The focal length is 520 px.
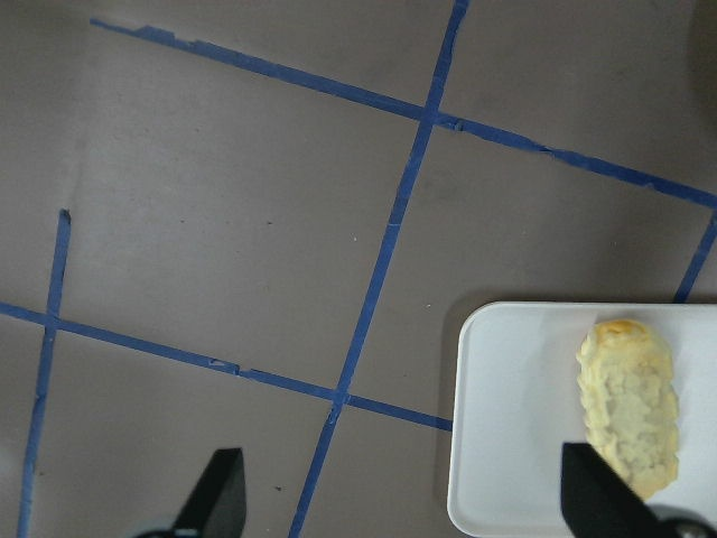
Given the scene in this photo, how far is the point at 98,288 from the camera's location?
0.415 meters

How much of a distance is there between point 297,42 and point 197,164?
114 millimetres

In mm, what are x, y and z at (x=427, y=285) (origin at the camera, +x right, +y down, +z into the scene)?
(52, 13, 410)

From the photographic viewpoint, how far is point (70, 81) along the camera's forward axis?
0.374 meters

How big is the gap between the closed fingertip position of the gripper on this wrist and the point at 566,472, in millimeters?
48

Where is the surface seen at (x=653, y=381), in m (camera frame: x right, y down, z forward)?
(0.215, 0.083, 0.382)

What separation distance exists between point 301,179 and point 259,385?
0.570ft

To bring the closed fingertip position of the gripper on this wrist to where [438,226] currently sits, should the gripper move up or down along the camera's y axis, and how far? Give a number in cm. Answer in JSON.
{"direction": "up", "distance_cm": 9.0}

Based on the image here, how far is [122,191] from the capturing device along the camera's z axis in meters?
0.394

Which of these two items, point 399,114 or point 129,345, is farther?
point 129,345

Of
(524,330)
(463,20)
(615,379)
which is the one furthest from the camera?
(524,330)

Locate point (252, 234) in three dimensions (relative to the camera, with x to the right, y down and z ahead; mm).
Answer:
(-83, -26, 402)

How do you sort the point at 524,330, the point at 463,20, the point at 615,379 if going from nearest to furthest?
the point at 463,20 → the point at 615,379 → the point at 524,330

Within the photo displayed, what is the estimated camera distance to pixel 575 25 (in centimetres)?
36.1

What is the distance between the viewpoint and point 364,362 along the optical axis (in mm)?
428

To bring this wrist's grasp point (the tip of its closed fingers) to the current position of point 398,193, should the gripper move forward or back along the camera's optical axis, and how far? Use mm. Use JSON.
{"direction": "forward", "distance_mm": 232}

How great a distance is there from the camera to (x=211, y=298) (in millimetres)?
415

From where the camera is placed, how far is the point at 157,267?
409mm

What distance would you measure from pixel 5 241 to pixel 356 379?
299 mm

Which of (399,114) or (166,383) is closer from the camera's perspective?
(399,114)

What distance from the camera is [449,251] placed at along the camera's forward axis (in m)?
0.403

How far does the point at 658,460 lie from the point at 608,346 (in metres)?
0.097

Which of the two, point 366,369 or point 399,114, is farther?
point 366,369

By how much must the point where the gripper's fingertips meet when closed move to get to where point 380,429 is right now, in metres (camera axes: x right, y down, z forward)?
(0.005, 0.079, 0.283)

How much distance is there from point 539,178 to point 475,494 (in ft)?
0.903

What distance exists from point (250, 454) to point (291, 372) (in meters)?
0.086

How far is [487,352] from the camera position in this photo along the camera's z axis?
422mm
